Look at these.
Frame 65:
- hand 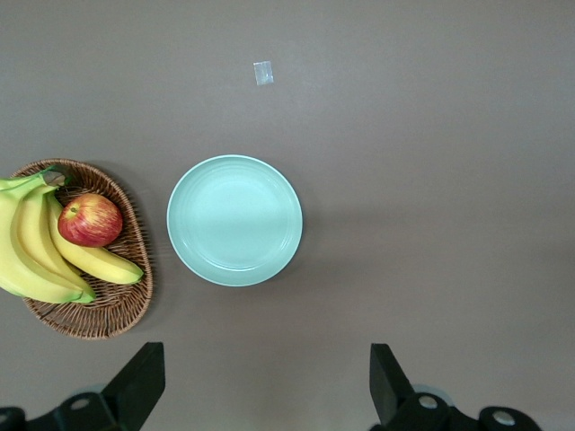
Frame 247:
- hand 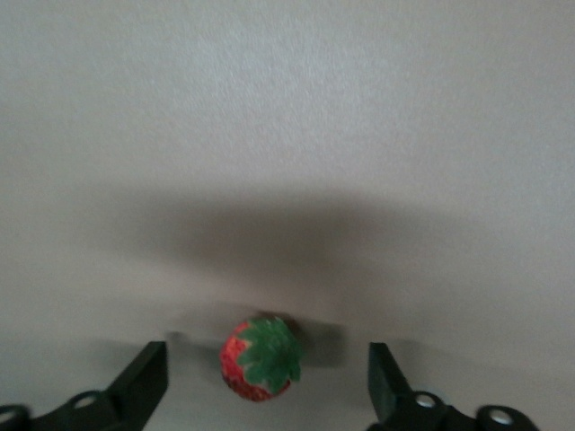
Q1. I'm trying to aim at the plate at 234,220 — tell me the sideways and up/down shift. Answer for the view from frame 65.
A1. Left 2.9 in and up 1.1 in

